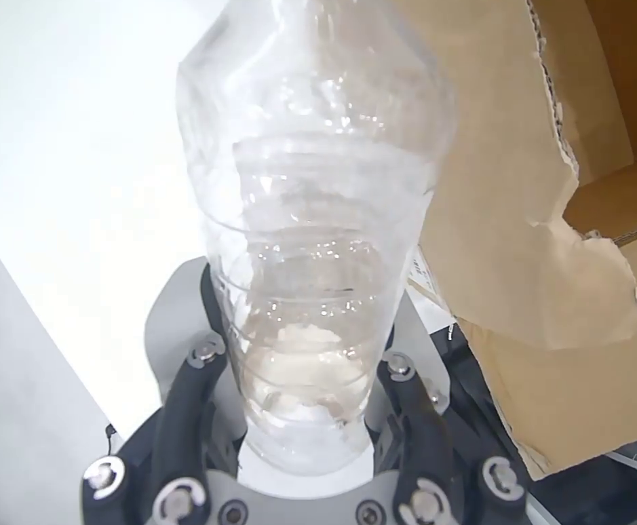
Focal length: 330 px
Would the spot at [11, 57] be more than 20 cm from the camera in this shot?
Yep
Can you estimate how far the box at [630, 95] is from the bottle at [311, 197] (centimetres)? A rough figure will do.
46
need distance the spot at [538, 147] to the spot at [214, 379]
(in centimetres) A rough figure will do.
13
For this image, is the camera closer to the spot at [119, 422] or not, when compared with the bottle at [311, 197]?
Nope
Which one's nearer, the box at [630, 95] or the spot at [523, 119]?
spot at [523, 119]
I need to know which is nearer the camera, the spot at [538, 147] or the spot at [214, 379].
spot at [214, 379]
